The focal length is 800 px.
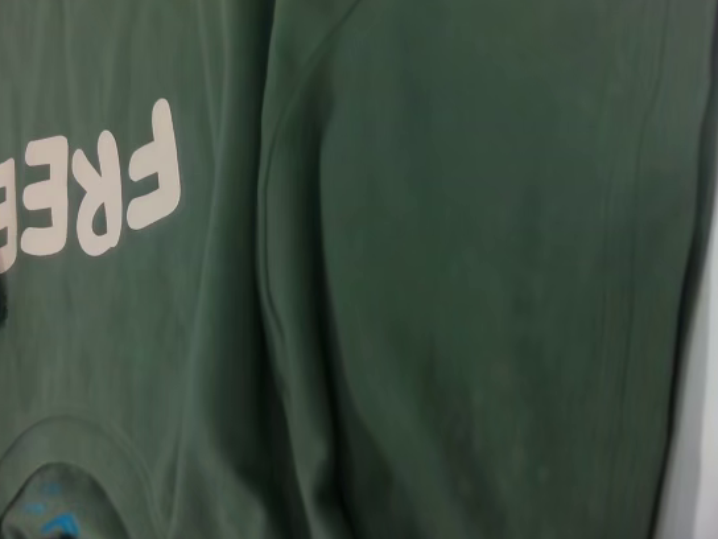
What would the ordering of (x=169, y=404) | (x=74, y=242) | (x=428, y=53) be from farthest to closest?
1. (x=74, y=242)
2. (x=169, y=404)
3. (x=428, y=53)

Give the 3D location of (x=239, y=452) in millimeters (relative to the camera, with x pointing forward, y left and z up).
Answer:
(247, 37, -57)

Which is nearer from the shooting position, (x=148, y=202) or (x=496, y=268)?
(x=496, y=268)

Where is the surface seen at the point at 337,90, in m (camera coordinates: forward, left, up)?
(0.244, 0.007, 0.055)

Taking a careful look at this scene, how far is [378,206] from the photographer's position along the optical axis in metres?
0.237

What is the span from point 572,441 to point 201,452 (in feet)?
0.373

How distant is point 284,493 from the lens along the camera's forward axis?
0.814 feet

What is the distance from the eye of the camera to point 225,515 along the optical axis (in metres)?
0.248

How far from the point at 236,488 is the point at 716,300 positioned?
0.147 meters

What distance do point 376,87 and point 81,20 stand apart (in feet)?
0.591

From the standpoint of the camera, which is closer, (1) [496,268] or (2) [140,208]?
(1) [496,268]

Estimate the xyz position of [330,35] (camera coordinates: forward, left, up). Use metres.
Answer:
(0.244, 0.009, 0.071)

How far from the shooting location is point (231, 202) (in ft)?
0.826

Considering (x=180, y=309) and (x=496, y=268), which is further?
(x=180, y=309)

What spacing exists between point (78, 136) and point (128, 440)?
13.4 centimetres

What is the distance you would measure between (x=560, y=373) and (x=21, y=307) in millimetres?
266

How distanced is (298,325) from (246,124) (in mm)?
66

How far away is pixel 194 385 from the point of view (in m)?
0.249

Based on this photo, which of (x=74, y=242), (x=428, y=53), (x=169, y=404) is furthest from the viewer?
(x=74, y=242)

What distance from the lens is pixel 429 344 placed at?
225 mm

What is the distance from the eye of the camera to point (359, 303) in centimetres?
23.9

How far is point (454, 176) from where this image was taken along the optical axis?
223 millimetres

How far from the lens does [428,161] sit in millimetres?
228
